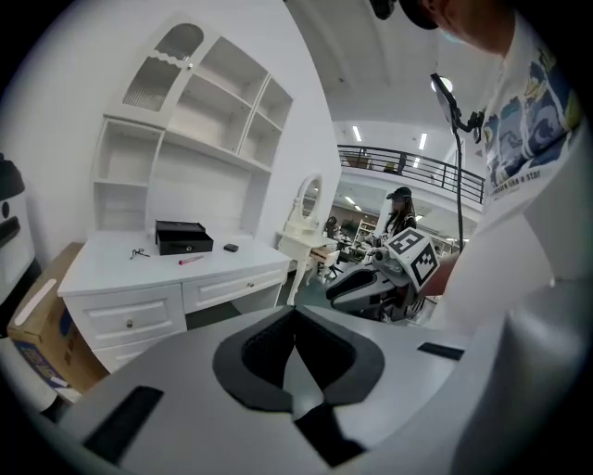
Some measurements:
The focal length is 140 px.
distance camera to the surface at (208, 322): 99 cm
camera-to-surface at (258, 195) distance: 101 cm
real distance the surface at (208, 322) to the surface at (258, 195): 115 cm
